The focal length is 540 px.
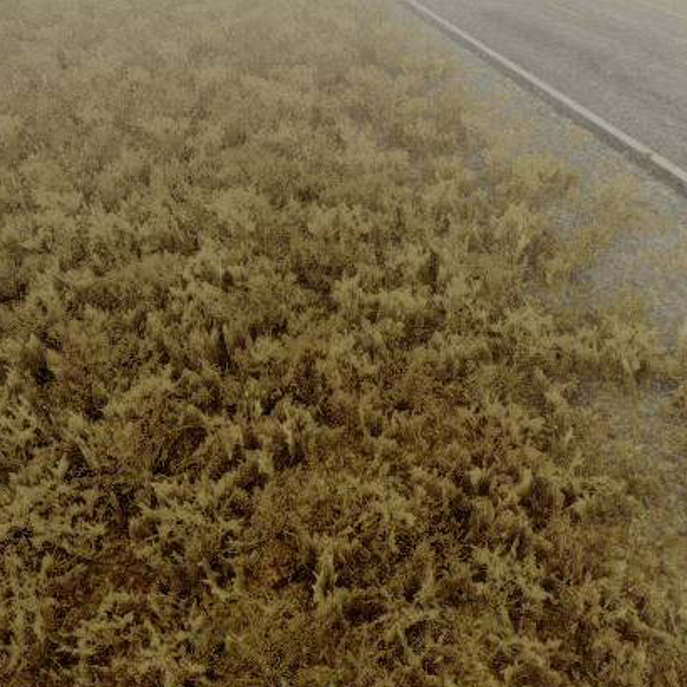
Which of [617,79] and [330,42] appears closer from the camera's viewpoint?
[617,79]

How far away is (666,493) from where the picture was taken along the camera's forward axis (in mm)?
3867

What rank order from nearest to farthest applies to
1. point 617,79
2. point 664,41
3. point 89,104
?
point 89,104
point 617,79
point 664,41

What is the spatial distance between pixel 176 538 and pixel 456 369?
2502 mm

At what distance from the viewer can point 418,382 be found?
4410mm

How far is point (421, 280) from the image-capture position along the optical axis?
212 inches

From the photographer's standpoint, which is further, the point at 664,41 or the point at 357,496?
the point at 664,41

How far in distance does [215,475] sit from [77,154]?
5265 millimetres

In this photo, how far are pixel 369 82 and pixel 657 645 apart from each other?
25.7ft

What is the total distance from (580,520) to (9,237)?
607 centimetres

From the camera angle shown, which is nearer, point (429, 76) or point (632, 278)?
point (632, 278)

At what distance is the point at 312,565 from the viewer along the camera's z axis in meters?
3.70

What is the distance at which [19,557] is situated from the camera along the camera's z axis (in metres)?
3.63

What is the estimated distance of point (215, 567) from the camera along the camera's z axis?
371 centimetres

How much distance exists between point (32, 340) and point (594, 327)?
16.0 ft

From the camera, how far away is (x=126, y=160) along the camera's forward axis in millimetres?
6658

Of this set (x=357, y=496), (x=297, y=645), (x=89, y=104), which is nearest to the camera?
(x=297, y=645)

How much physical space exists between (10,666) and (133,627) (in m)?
0.57

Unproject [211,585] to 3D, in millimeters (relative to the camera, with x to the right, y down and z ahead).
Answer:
(-767, 1432, 3377)

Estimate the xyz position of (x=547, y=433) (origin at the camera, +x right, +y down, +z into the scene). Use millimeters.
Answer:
(1688, 729, 4351)

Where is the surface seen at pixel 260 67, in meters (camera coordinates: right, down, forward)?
(-1.53, -5.21, 9.91)

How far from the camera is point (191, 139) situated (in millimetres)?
7264

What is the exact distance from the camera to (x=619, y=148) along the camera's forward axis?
25.5 ft
